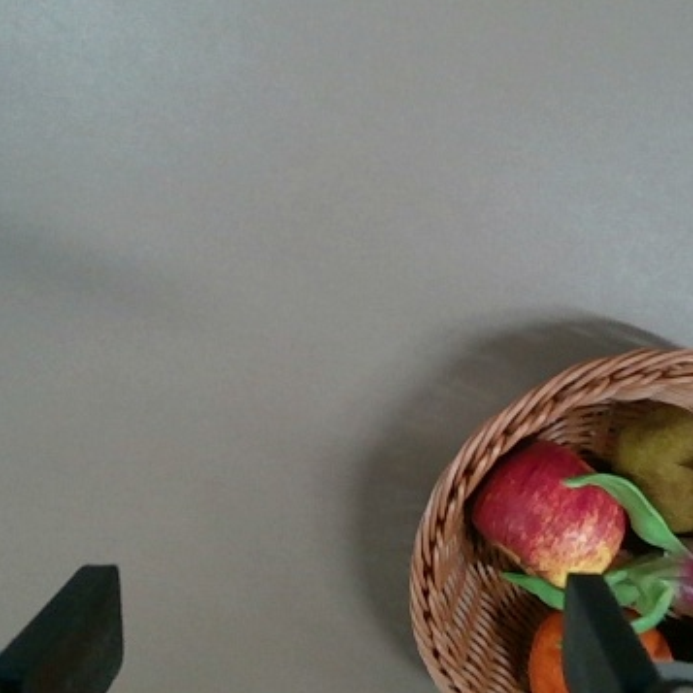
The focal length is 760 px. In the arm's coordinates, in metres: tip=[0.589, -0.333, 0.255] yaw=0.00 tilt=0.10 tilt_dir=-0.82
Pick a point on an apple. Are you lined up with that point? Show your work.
Apple: pixel (548, 511)
Spot straight below the gripper: (338, 367)
Offset right in the image ≈ 0.095 m
Offset up in the image ≈ -0.054 m
Image right, in the arm's axes = (cos(yaw), sin(yaw)) = (cos(0.00), sin(0.00)) = (1.000, 0.000)
Image up, in the arm's axes = (-sin(yaw), cos(yaw)) = (0.000, 1.000)
Move = offset right · image right + offset up · image up = 0.095 · (1.000, 0.000) + (-0.054) · (0.000, 1.000) = (0.095, -0.054) m
Goal = tip + move = (0.589, -0.333) + (0.095, -0.054) = (0.684, -0.387) m
Distance to move = √(0.095² + (-0.054)²) = 0.109 m
Lined up (within 0.02 m)? 0.109 ≥ 0.02, so no
